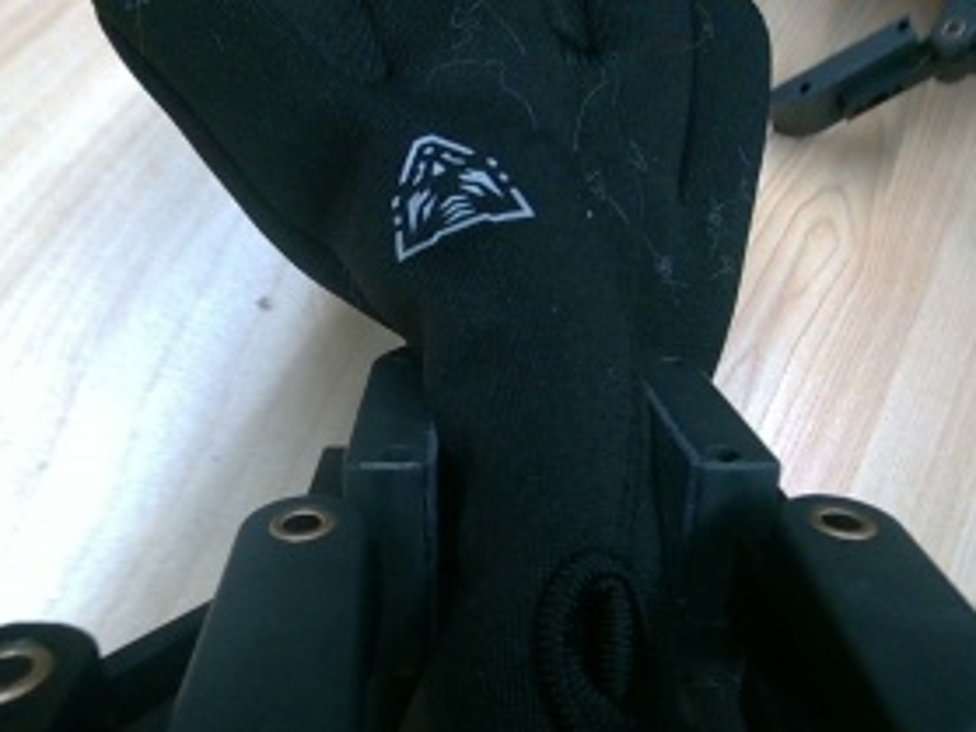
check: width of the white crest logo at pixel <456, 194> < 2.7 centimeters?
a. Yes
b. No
a. Yes
